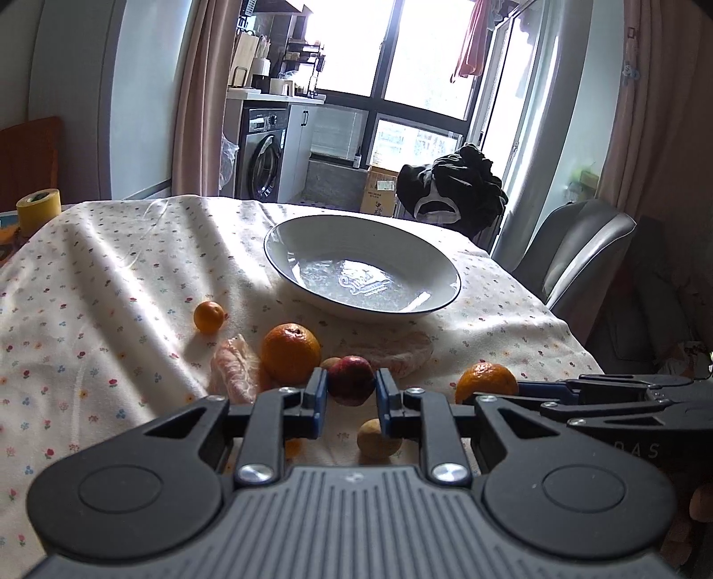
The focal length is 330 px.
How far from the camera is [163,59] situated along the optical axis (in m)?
0.721

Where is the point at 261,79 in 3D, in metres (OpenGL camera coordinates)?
(-0.563, 1.353, -1.679)

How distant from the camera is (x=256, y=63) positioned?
65.24 inches

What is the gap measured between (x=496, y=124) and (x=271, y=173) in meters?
1.477

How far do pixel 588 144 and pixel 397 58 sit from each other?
1.880 m

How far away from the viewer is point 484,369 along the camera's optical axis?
0.171 meters

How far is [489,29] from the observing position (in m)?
1.526

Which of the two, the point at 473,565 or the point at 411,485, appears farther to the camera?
the point at 411,485

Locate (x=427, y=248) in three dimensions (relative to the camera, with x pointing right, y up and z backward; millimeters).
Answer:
(90, 59, -391)

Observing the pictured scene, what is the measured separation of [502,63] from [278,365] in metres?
2.361

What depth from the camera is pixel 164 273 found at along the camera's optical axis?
30.0 centimetres

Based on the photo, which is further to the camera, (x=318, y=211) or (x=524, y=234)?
(x=524, y=234)

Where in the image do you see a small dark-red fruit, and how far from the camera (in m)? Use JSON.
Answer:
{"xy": [351, 380], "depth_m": 0.139}

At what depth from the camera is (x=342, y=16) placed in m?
2.051

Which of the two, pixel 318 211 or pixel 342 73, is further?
pixel 342 73

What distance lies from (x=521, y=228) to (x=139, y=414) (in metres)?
1.382

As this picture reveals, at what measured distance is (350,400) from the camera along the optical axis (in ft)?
0.458

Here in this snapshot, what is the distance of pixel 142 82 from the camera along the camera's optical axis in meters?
0.688
